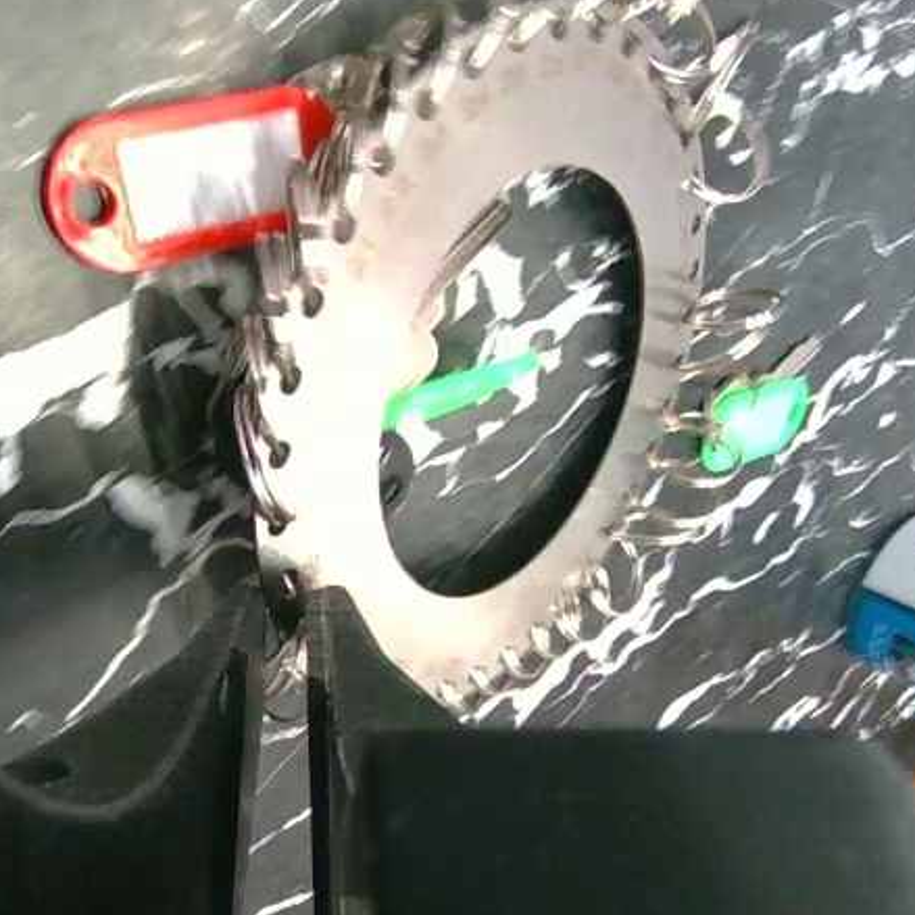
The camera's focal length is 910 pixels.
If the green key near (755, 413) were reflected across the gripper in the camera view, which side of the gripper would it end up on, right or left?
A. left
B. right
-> A
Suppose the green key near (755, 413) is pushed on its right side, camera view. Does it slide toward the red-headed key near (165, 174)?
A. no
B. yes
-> B
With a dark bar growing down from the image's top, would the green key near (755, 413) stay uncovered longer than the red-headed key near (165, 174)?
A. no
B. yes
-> B
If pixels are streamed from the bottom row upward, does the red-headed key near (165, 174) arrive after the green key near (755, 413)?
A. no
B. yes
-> B
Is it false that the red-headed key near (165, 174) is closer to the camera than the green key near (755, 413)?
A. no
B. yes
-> A
